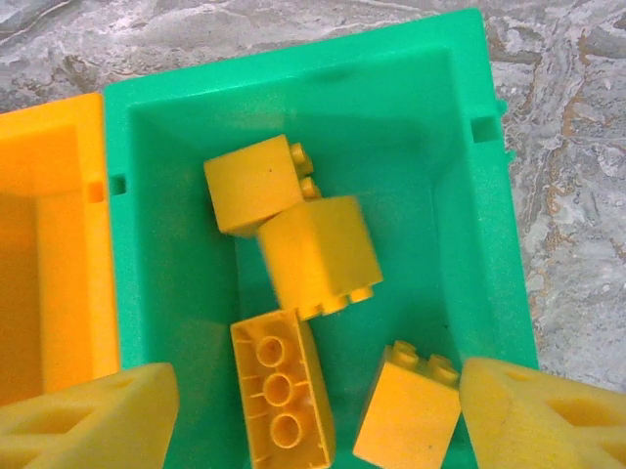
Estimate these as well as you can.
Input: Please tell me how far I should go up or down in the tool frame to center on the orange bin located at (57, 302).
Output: 2.1 inches down
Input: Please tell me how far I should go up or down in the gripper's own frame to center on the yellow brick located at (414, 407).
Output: 1.9 inches down
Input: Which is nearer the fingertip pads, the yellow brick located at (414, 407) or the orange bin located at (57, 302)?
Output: yellow brick
